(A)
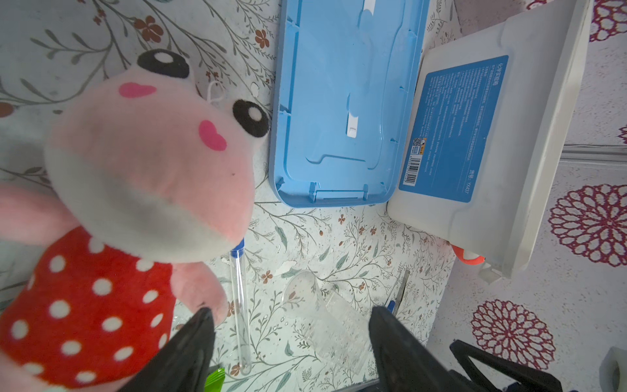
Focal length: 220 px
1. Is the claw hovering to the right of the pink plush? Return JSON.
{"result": true}
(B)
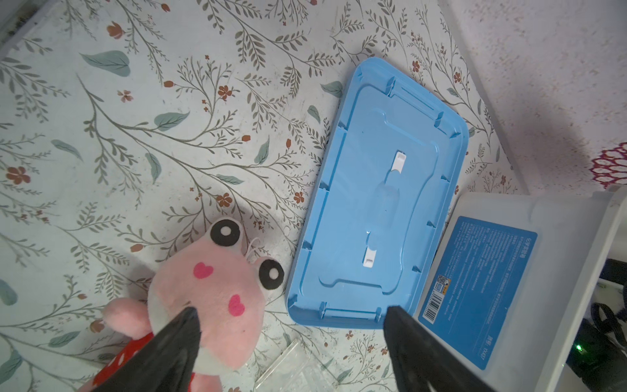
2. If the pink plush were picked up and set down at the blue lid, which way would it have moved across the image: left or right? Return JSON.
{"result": "right"}
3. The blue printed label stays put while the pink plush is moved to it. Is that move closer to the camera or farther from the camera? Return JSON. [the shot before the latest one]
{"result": "farther"}
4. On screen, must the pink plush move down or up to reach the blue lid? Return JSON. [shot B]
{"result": "up"}
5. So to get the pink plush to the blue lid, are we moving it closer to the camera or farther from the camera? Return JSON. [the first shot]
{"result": "farther"}
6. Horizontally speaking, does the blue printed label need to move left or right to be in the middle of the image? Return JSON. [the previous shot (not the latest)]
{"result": "left"}
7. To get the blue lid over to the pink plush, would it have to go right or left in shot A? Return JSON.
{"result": "left"}
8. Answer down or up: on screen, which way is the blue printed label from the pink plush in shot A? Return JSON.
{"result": "up"}
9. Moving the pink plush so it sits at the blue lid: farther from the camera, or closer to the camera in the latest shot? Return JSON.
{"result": "farther"}
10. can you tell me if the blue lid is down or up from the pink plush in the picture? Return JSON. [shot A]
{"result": "up"}
